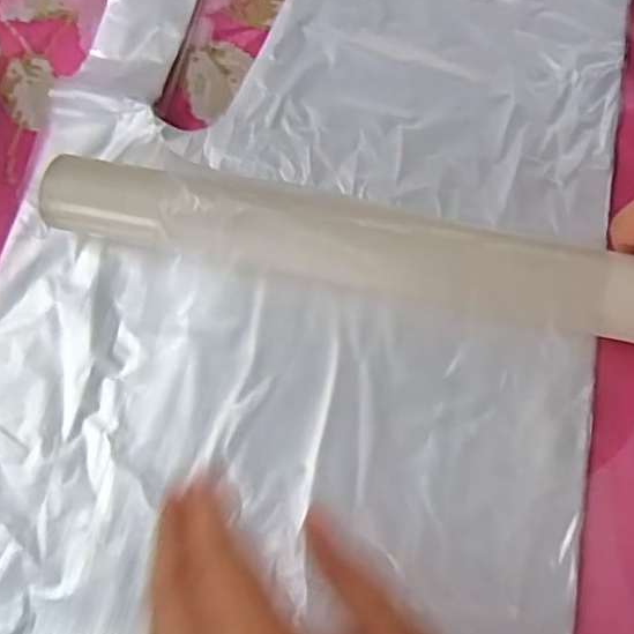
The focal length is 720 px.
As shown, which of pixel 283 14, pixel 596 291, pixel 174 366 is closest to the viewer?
pixel 596 291

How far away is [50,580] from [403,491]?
6.39 inches

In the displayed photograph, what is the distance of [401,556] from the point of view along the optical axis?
1.069 ft

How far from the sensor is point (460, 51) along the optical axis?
15.33 inches

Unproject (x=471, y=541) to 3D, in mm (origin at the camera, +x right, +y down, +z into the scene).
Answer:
(67, 94, 323)

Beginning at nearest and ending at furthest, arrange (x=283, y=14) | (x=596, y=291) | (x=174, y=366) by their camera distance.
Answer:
(x=596, y=291) < (x=174, y=366) < (x=283, y=14)

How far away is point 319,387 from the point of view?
0.346 m

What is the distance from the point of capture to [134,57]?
398 millimetres

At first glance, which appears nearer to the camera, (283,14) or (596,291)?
(596,291)

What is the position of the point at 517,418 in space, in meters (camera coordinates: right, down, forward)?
(0.090, 0.043, 0.326)

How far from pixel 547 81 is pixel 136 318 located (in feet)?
0.833

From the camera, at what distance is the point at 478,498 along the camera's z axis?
326mm

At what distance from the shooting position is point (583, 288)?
1.031 feet

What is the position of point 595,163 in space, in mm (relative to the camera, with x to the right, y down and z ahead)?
(146, -81, 361)

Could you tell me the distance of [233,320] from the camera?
0.350 metres

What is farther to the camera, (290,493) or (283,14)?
(283,14)

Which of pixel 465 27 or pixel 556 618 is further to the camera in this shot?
pixel 465 27

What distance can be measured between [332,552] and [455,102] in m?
0.247

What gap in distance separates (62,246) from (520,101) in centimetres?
26.0

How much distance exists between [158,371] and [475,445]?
0.154 meters

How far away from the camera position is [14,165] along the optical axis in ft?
1.318

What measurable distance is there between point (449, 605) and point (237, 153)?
0.794 ft

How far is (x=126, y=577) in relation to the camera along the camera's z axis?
0.338m
